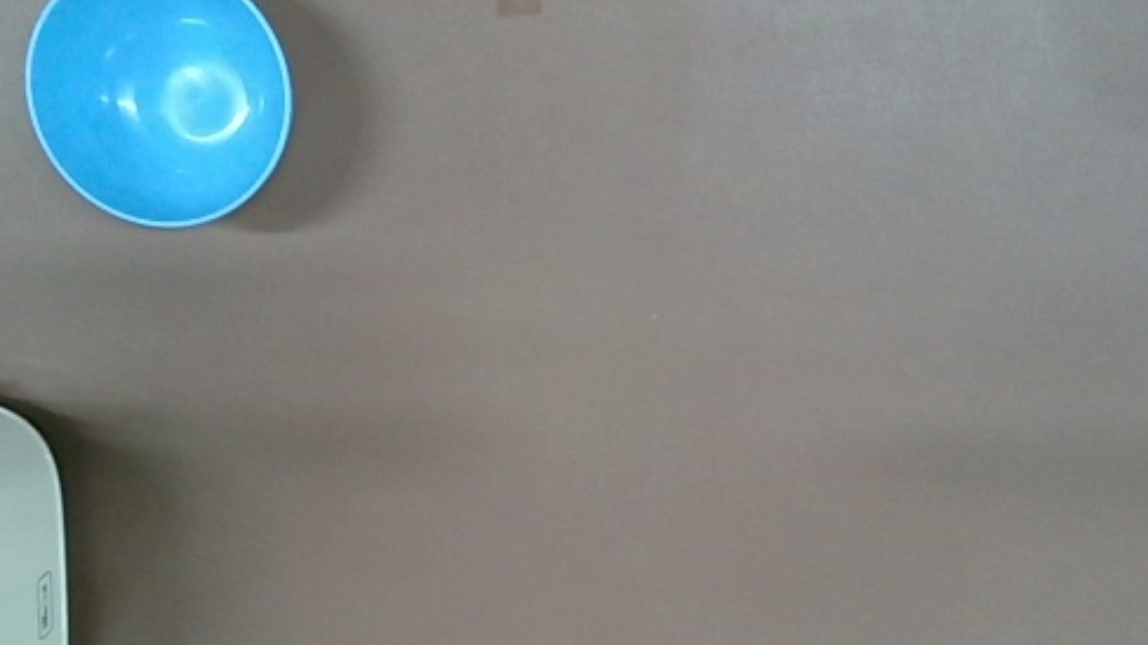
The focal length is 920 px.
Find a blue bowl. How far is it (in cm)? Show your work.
Pixel: (158, 85)
Edge pixels: (68, 181), (247, 1)
Size in the image = sqrt((247 - 68)**2 + (181 - 1)**2) = 254 px
Actual size ~ 13.2 cm
Depth = focal length * actual size / size in the image = 920 * 13.2 / 254 = 47.8 cm
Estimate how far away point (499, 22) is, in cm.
50.5
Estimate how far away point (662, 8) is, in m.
0.50
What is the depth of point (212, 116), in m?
0.51
